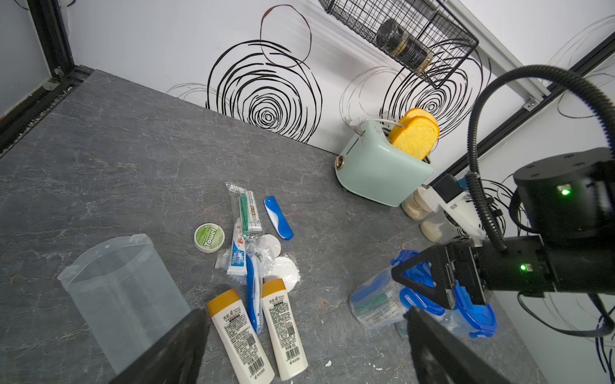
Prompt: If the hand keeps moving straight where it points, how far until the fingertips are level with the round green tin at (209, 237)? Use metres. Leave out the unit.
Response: 0.219

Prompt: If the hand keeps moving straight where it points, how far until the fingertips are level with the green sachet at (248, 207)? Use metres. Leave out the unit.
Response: 0.280

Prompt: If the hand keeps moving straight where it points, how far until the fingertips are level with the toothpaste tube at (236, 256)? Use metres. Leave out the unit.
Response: 0.197

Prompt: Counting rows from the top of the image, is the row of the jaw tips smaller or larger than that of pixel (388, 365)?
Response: smaller

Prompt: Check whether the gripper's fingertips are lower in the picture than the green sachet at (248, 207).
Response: yes

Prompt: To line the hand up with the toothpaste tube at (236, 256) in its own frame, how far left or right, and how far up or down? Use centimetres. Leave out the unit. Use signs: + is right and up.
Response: [-10.7, -14.5]

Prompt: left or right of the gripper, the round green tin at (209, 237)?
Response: left

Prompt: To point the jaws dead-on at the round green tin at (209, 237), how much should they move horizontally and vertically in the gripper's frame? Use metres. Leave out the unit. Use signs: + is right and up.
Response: [-0.155, -0.128]

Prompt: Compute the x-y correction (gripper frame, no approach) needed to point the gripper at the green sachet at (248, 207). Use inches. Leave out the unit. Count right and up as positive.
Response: [-4.1, -4.4]

